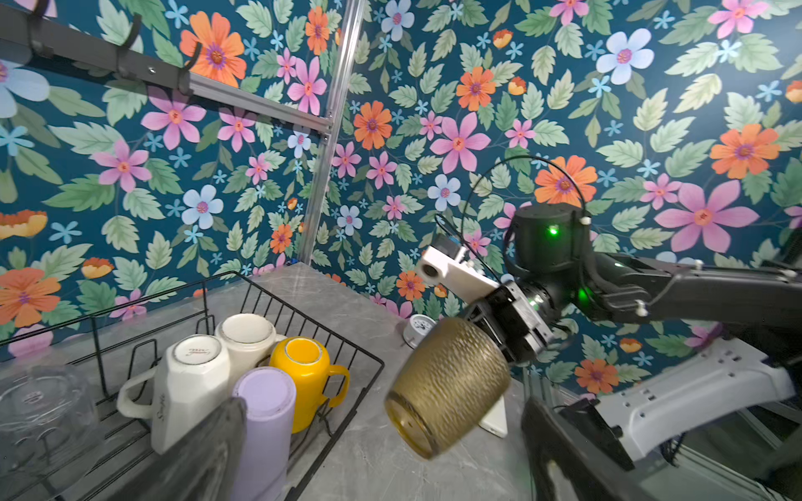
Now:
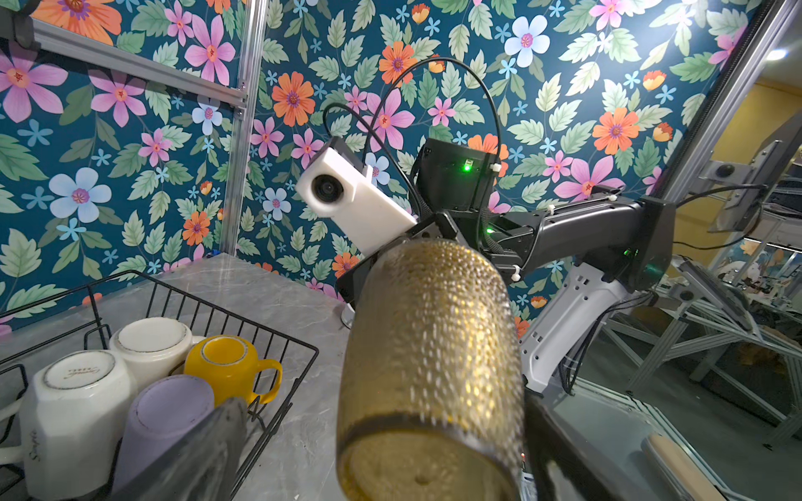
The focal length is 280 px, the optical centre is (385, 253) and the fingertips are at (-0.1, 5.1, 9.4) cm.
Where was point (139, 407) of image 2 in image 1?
[239, 389]
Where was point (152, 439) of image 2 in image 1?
[250, 420]
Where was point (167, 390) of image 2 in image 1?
[260, 378]
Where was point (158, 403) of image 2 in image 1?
[253, 388]
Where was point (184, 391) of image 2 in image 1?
[273, 382]
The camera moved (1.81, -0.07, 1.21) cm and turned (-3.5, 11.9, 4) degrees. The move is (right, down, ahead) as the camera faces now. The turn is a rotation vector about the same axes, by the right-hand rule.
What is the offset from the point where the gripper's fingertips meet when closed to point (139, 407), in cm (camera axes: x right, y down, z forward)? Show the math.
Same point in image 1: (239, 389)
Lens distortion: small
With the camera's turn undone = (239, 389) rotated by (3.5, -11.9, -4) degrees = (172, 399)
Parallax in x = 172 - 139 = 33 px
Pixels from centre = 172 - 385 = -213 px
Depth = (focal length × move right - pixels from centre × move ahead) / parallax = (280 × 1.81 - (-213) × 1.21) / 33 = (506.8 - (-257.73)) / 33 = 764.53 / 33 = 23.2 cm
Right of the camera ≈ -20.4 cm
Down from the camera ≈ 12.0 cm
Offset = (right, down, depth) - fingertips = (-20.4, 12.0, 23.2) - (-0.1, 5.1, 9.4) = (-20.3, 6.9, 13.8) cm
Between the fingers? no
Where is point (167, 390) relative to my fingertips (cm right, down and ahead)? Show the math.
Same point in image 1: (260, 378)
Lens distortion: small
With the camera's turn undone = (260, 378) rotated by (3.5, -11.9, -4) degrees = (197, 383)
Parallax in x = 197 - 167 = 30 px
Pixels from centre = 197 - 385 = -188 px
Depth = (focal length × move right - pixels from centre × move ahead) / parallax = (280 × 1.81 - (-188) × 1.21) / 30 = (506.8 - (-227.48)) / 30 = 734.28 / 30 = 24.5 cm
Right of the camera ≈ -19.0 cm
Down from the camera ≈ 11.2 cm
Offset = (right, down, depth) - fingertips = (-19.0, 11.2, 24.5) - (-0.1, 5.1, 9.4) = (-18.9, 6.1, 15.1) cm
Between the fingers? no
